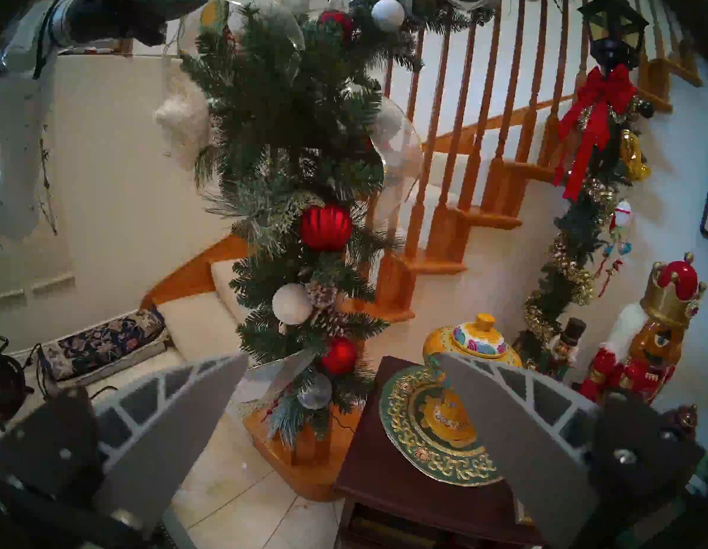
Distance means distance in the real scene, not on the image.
distance from the point at x=433, y=254 to the point at x=303, y=420: 73.9 cm
distance from the point at x=290, y=432 to the point at x=133, y=273: 143.4 cm
distance from the point at x=116, y=303 to the point at x=476, y=266: 183.8 cm
the point at x=133, y=273 camera depth: 146.7 cm
nearer the camera, the point at x=303, y=420 or the point at x=476, y=266: the point at x=303, y=420
